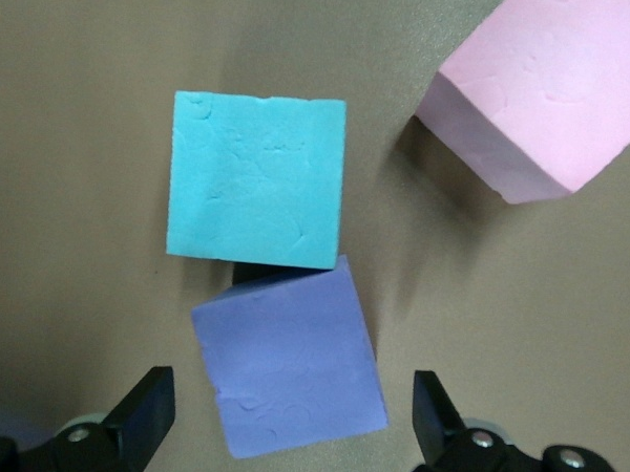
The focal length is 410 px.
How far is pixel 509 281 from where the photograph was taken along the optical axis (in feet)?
0.641

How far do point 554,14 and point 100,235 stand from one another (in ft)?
0.716

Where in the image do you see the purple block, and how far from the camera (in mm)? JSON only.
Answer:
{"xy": [291, 364], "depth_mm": 146}

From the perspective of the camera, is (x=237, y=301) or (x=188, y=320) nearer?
(x=237, y=301)

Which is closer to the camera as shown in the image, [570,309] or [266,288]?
[266,288]

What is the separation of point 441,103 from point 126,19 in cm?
16.2

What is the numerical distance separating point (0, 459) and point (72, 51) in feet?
0.628

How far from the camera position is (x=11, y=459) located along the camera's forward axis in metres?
0.098

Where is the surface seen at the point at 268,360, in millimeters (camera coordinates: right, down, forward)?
(-17, 45, 146)

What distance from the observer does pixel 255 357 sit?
14.7 centimetres

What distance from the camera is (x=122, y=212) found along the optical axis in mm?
209

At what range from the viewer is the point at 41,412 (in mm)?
217

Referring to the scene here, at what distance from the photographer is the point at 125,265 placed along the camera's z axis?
210 mm

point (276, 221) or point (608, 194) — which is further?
point (608, 194)

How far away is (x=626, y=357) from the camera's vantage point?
7.58 inches

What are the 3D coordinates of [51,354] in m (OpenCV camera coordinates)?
(-0.139, 0.063, 0.215)

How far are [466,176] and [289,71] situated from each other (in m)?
0.100

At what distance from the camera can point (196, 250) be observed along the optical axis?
0.481 feet

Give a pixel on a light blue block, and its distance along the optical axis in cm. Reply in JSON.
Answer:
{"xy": [256, 180], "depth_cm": 14.4}
